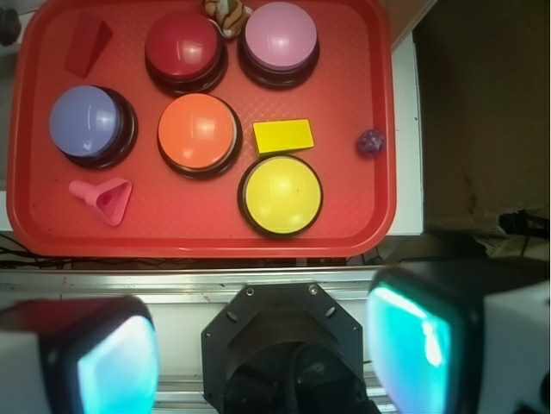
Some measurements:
Which would the camera see as farther away: the point at (133, 31) or the point at (209, 343)?
the point at (133, 31)
How far away does the bolt at pixel (104, 198) sit from the point where this was shot? Roughly is fine.
268 mm
Estimate depth: the pink button at pixel (280, 39). Roughly is fine.
264 mm
What's the spatial distance between the point at (266, 326) and the pink button at pixel (280, 39)? Roughly is fine.
259 mm
Let me know the depth of the point at (266, 326). Roughly is fine.
225 mm
Of the point at (357, 76) and the point at (283, 216), which has the smaller depth?
the point at (283, 216)
How far apart are the bolt at pixel (104, 198) and the point at (283, 216) in real space, point to point? Roughly is fine.
172 mm
